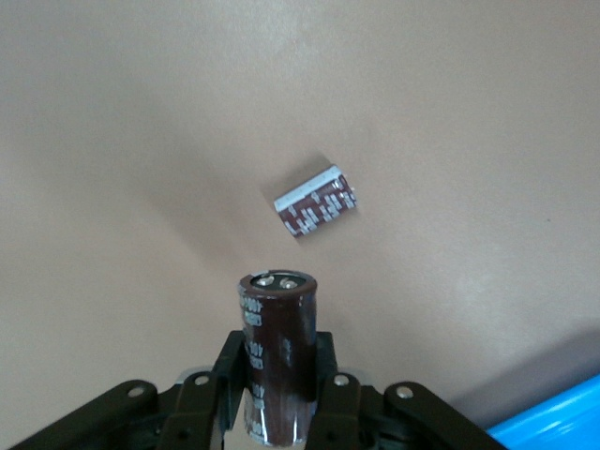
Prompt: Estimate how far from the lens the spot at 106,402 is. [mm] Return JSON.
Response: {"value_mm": 105}

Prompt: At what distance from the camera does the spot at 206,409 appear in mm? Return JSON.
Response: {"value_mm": 100}

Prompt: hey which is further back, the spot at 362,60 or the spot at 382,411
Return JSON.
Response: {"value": "spot at 362,60"}

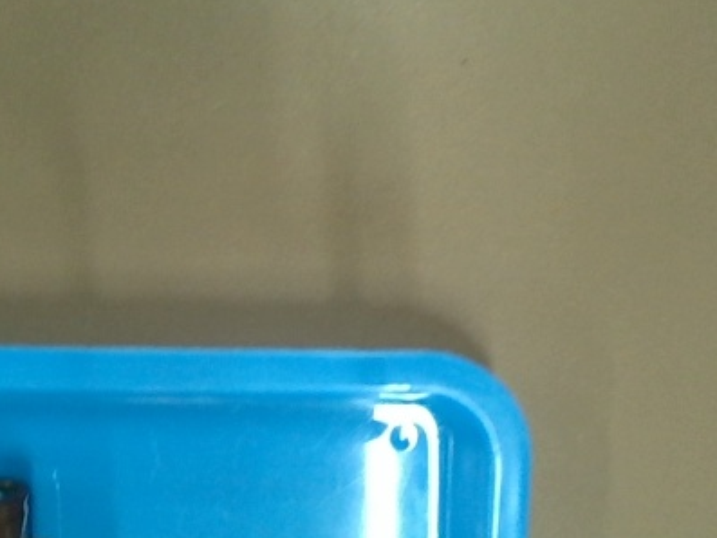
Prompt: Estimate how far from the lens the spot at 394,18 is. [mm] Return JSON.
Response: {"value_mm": 257}

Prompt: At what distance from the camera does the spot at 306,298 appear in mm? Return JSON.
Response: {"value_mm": 258}

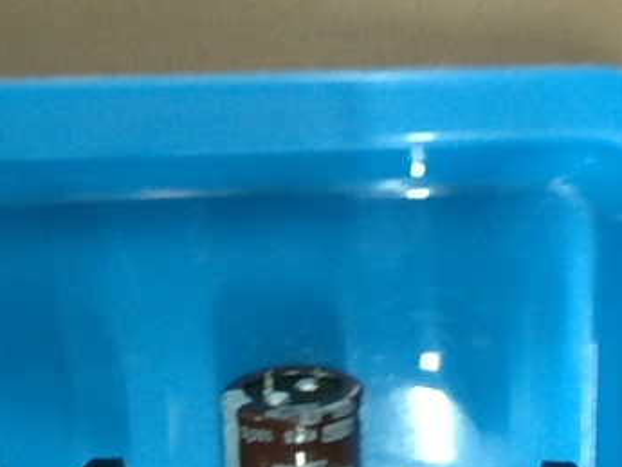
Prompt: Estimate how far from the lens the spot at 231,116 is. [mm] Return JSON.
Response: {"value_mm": 128}

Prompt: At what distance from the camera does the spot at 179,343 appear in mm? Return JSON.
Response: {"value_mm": 165}

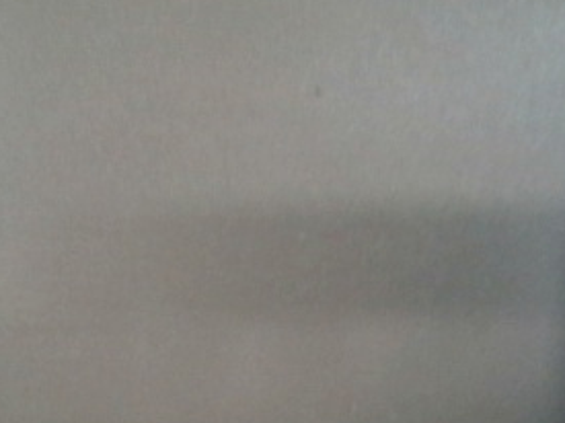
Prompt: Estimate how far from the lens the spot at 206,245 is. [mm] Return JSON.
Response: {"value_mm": 218}

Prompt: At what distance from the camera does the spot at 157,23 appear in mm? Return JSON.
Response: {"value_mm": 213}

